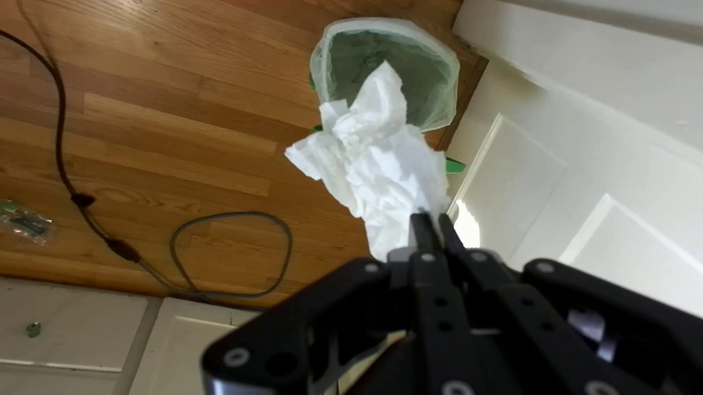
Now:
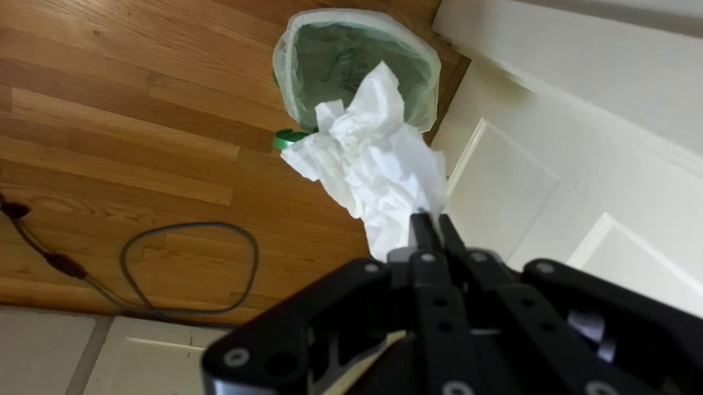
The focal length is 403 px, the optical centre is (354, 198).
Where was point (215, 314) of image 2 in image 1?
[252, 298]
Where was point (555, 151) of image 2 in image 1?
[564, 141]
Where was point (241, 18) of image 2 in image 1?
[280, 28]
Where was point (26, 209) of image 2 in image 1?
[92, 199]
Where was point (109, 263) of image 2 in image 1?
[160, 248]
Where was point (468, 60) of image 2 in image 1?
[486, 60]
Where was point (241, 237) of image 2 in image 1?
[277, 226]
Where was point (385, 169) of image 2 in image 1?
moved
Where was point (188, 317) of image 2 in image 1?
[228, 300]
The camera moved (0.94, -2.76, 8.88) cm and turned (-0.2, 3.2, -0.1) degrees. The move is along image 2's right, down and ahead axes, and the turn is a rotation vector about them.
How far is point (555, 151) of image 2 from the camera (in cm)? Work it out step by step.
Match in image 1: (564, 141)
Lens distortion: small
With the camera's turn undone = (564, 141) rotated by (0.2, -3.2, 0.1) degrees = (536, 141)
Parallax in x = 536 - 555 = -19 px
Pixels from centre = 536 - 354 = 182 px
Depth = (focal length * move right - pixels from centre * move ahead) / parallax = (403 * 0.94 - 182 * 8.88) / (-19) = (378.82 - 1616.16) / (-19) = -1237.34 / (-19) = 65.1 cm
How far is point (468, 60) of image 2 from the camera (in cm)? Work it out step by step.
Match in image 1: (486, 60)
Lens distortion: small
With the camera's turn undone = (486, 60) rotated by (0.2, -3.2, 0.1) degrees = (462, 61)
Parallax in x = 462 - 468 = -6 px, too small to triangulate
Estimated depth: about 93.9 cm
